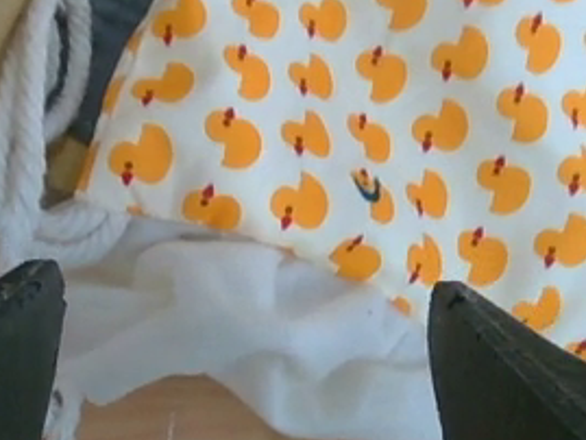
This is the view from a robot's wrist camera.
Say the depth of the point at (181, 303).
about 209 millimeters
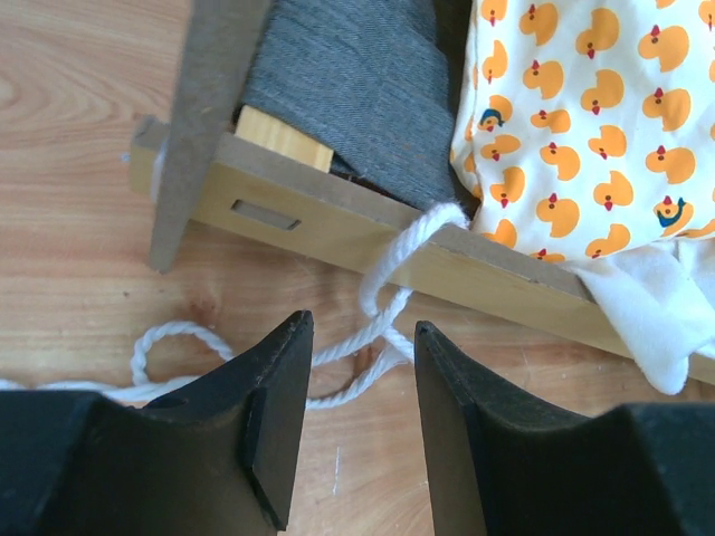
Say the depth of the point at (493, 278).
about 163 millimeters
